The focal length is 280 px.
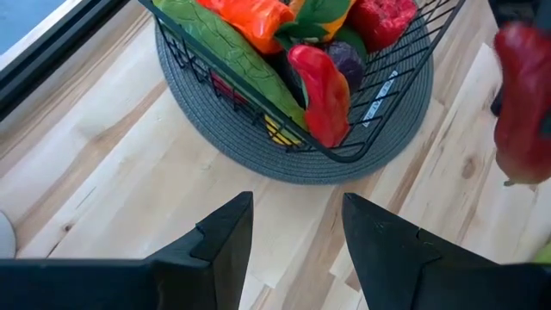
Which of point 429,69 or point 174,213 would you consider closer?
point 174,213

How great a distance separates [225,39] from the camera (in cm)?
22.4

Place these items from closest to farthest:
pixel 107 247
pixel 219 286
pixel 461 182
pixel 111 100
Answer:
pixel 219 286
pixel 107 247
pixel 111 100
pixel 461 182

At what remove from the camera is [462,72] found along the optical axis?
0.409 meters

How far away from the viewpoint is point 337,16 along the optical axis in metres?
0.203

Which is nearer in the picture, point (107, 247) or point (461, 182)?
point (107, 247)

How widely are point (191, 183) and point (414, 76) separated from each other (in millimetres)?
235

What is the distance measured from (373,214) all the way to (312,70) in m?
0.103

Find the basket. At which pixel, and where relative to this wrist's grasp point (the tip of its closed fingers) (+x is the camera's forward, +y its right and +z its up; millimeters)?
[378, 86], offset (259, 124, 114)

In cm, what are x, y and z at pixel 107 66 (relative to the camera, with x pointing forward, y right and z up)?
(29.5, -18.2, 9.7)

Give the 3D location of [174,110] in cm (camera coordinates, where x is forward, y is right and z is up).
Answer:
(30.3, -11.2, 5.2)

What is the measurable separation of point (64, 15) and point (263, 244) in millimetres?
314

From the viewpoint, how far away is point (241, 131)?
0.315 metres

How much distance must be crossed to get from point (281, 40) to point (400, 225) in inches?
6.93

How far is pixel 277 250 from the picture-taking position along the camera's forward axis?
0.304 meters

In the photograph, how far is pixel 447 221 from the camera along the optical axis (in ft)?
1.183

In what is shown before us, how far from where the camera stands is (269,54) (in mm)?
235
